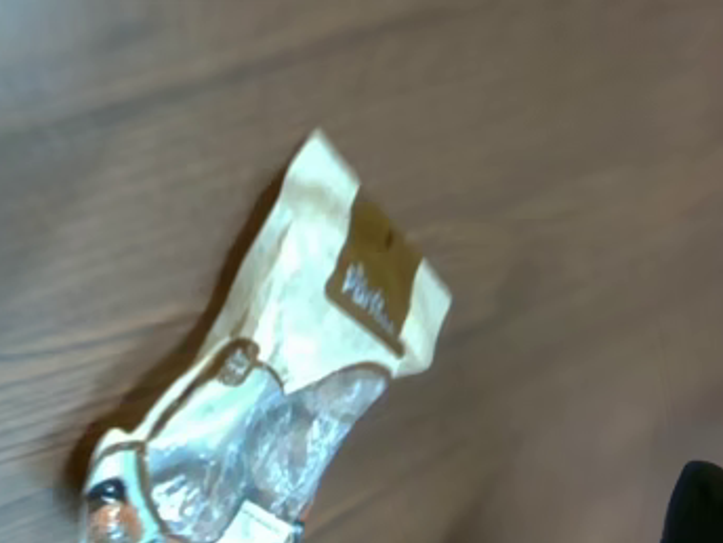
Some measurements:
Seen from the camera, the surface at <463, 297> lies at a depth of 435mm.
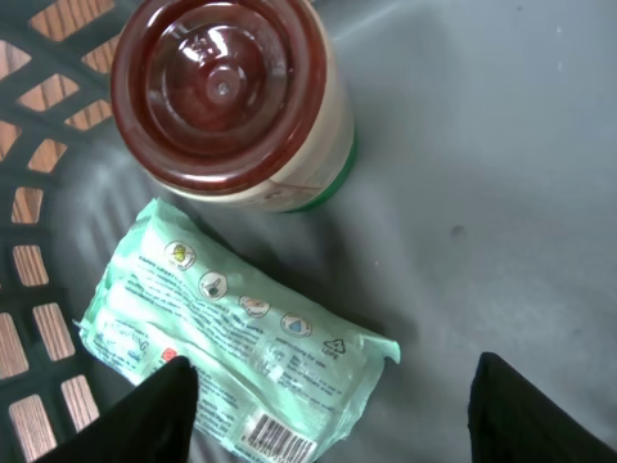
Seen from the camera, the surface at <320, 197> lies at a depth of 170mm.
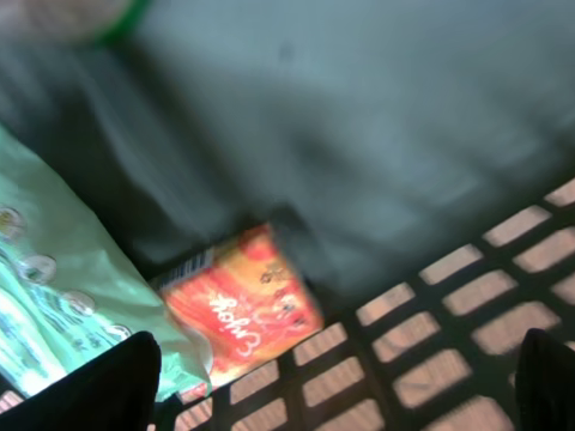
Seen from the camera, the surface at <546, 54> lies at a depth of 177mm.
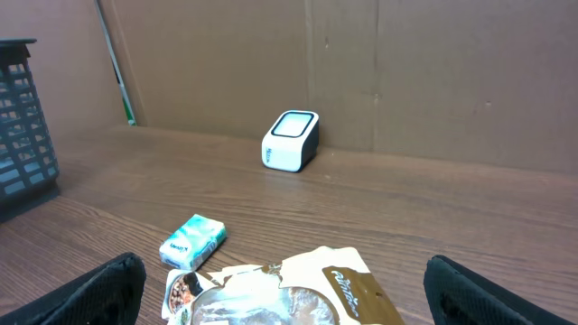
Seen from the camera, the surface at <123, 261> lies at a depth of 84mm.
